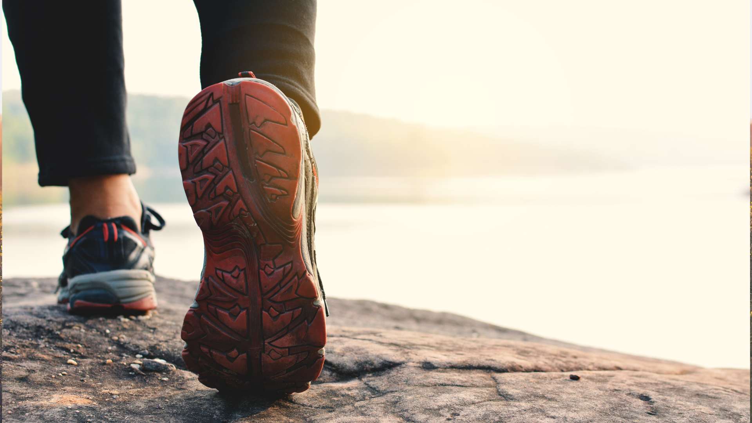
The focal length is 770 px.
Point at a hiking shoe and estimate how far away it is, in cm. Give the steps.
Location: (253, 239)
Edge pixels: (241, 72), (262, 391)
Span in pixels = sqrt((262 - 241)**2 + (391 - 72)**2) = 320 px
True span ~ 23.5 cm
Distance = focal length * true span / span in pixels = 770 * 23.5 / 320 = 56.5 cm
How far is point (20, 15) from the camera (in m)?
0.776
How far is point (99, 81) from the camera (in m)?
0.802
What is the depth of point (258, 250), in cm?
56.6
